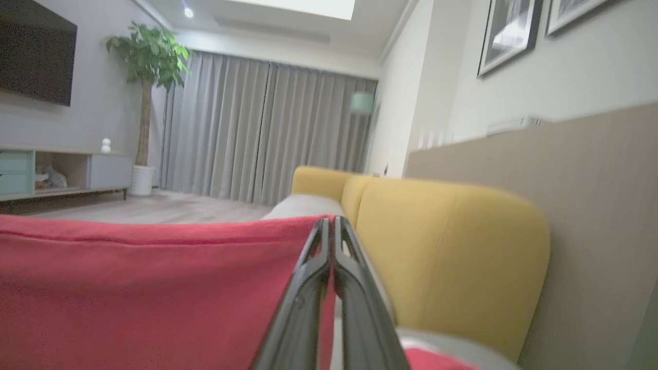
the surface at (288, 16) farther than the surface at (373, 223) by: 1.75 m
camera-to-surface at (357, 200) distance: 1.78 m
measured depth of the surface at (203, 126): 3.69 m
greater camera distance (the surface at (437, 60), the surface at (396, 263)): the surface at (437, 60)
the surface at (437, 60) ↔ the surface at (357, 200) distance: 1.16 m
